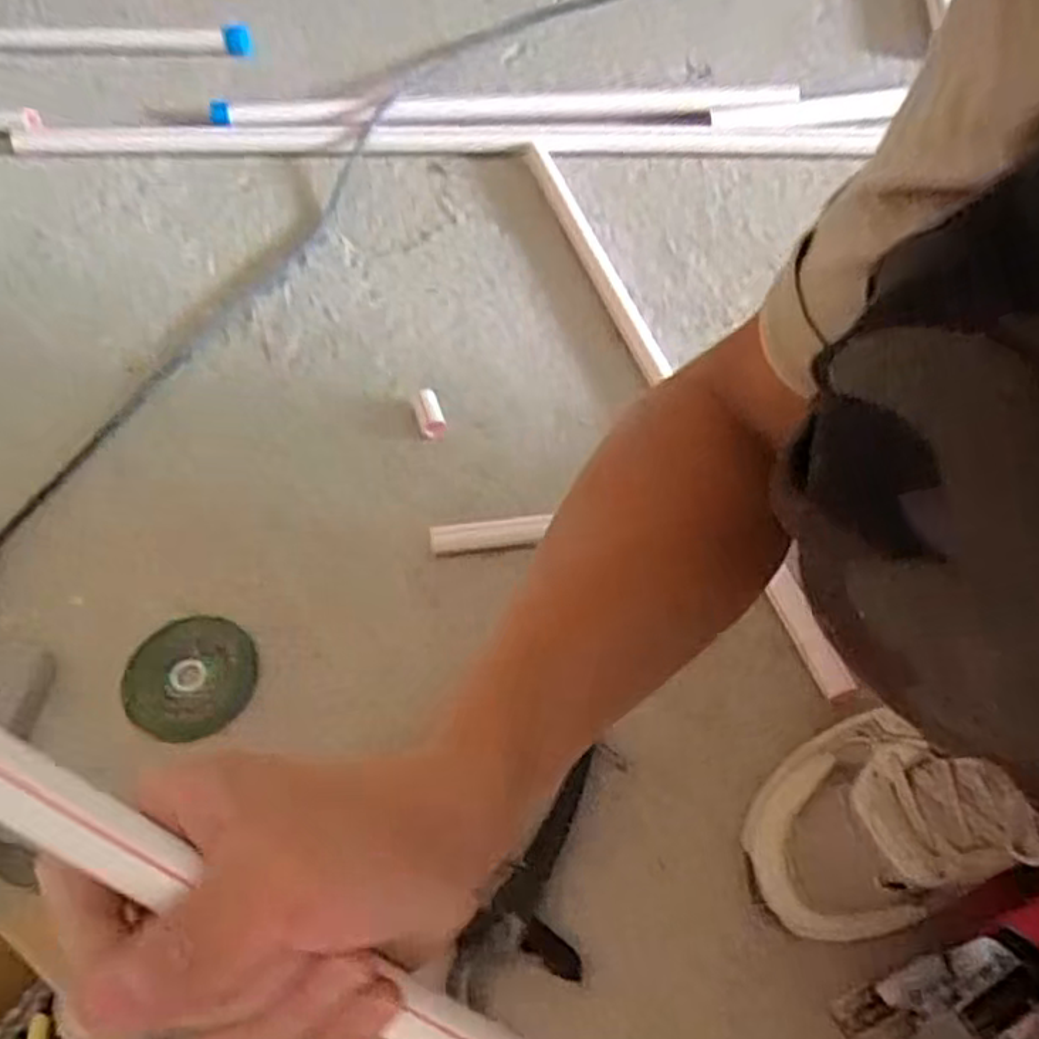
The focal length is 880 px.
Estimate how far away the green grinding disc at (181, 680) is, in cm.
61.2
